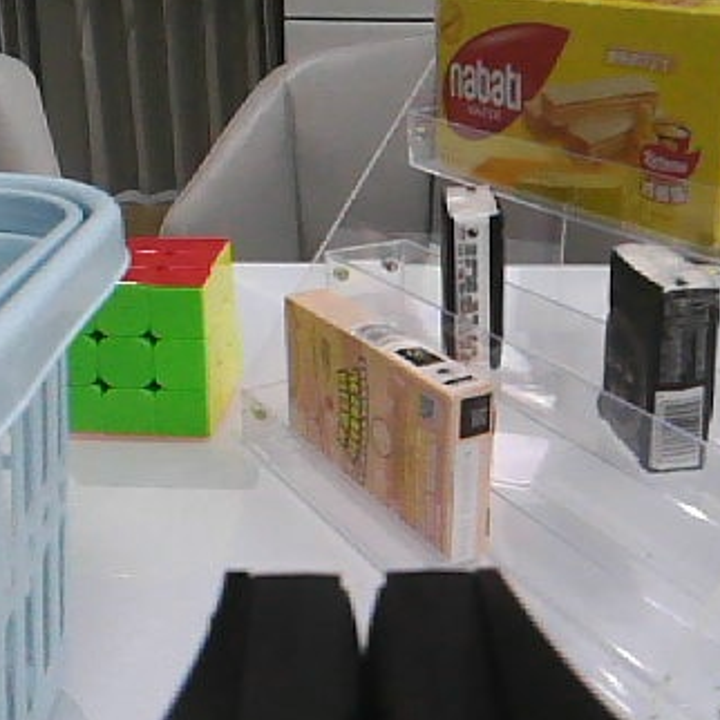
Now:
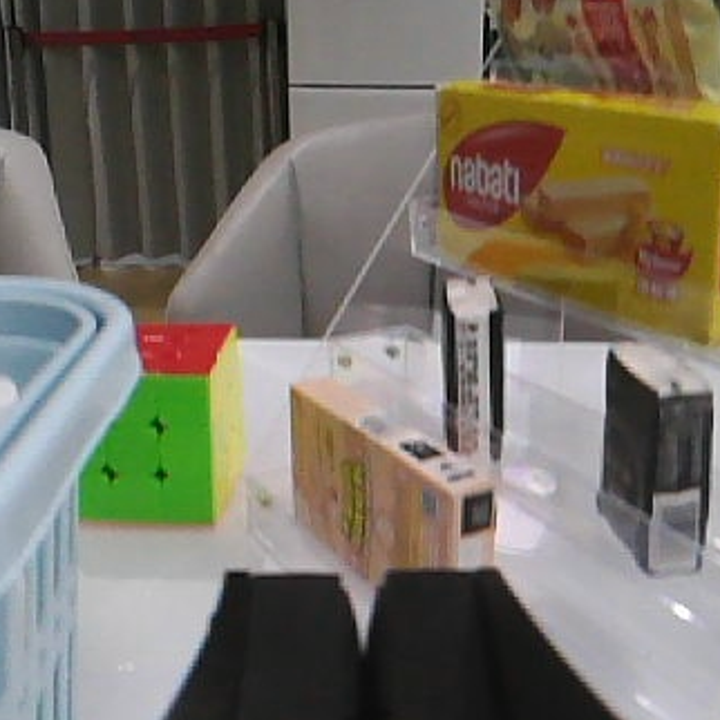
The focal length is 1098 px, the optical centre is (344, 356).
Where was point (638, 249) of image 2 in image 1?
[643, 151]
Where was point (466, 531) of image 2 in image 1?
[464, 434]
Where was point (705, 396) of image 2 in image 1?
[711, 292]
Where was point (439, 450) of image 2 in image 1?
[437, 356]
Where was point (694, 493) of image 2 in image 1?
[697, 390]
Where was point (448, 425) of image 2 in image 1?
[446, 334]
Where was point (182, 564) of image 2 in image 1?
[177, 474]
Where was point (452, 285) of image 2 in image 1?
[452, 192]
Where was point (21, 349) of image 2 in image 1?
[4, 240]
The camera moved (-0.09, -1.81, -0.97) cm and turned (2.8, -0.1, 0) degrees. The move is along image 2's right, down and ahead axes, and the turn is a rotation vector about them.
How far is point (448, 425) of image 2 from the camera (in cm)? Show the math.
Match in image 1: (446, 334)
Lens distortion: small
Corrected for the turn = (446, 334) rotated by (-2.8, 0.1, 0) degrees = (448, 388)
Disparity in y = 388 − 425 = -37 px
Pixels from centre = 388 − 356 = 32 px
Depth = (focal length × move down − pixels from centre × move ahead) / disparity = (1098 × (-1.81) − 32 × (-0.97)) / (-37) = (-1987.38 − (-31.04)) / (-37) = -1956.34 / (-37) = 52.9 cm
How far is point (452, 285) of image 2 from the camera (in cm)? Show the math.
Match in image 1: (452, 192)
Lens distortion: small
Corrected for the turn = (452, 192) rotated by (-2.8, 0.1, 0) degrees = (453, 246)
Disparity in y = 246 − 285 = -39 px
Pixels from centre = 246 − 356 = -110 px
Depth = (focal length × move down − pixels from centre × move ahead) / disparity = (1098 × (-1.81) − (-110) × (-0.97)) / (-39) = (-1987.38 − 106.7) / (-39) = -2094.08 / (-39) = 53.7 cm
